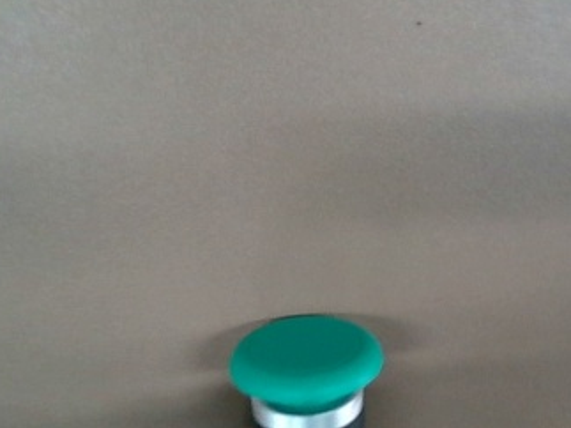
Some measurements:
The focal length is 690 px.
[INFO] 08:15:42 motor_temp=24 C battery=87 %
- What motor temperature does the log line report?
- The log line reports a motor temperature of 24 C.
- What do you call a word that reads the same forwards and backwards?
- A palindrome
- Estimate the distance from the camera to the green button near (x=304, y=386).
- 16.4 centimeters
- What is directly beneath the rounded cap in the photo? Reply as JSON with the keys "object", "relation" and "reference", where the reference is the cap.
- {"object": "silver ring", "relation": "under", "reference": "cap"}
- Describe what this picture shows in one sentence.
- A green mushroom-shaped button with a silver collar stands out against a plain grey-brown surface at the bottom of the picture.
